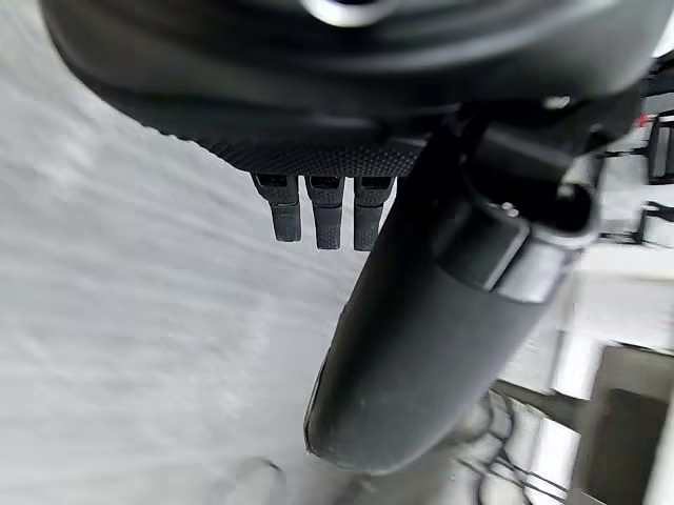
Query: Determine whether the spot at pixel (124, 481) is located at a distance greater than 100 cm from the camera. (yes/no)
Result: no
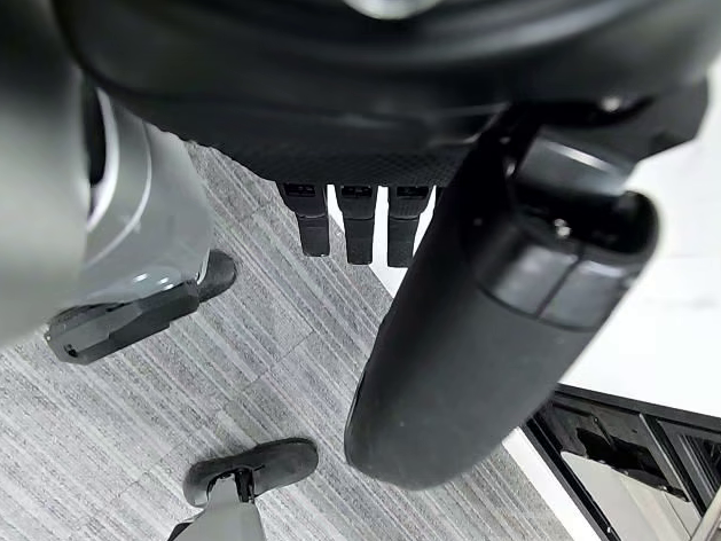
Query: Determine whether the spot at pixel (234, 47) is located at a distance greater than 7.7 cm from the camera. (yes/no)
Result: no
